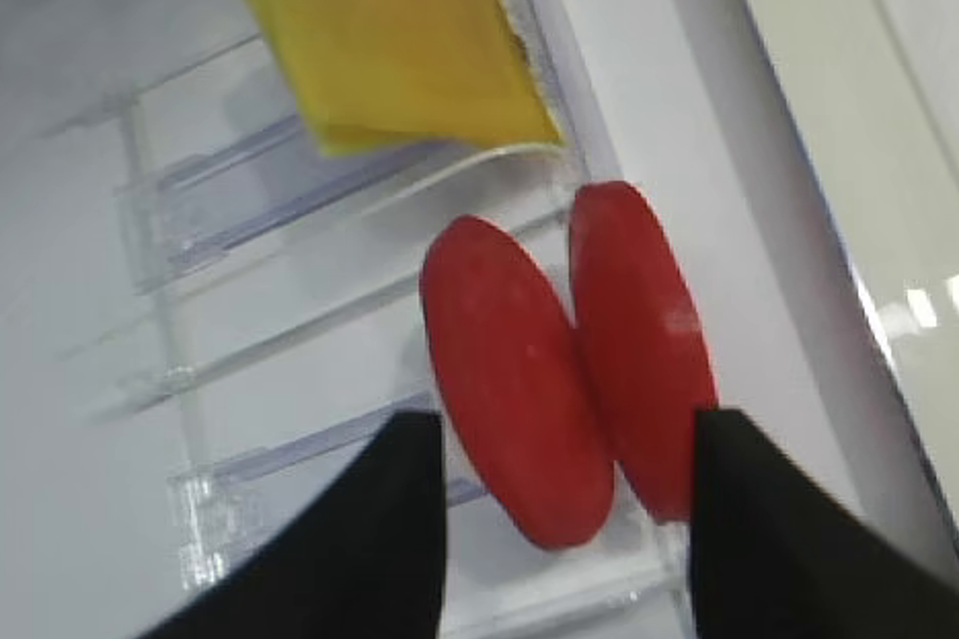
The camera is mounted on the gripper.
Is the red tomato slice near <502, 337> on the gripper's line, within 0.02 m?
no
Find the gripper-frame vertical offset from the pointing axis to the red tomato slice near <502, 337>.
down by 0.039 m
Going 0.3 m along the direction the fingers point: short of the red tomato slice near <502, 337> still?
no
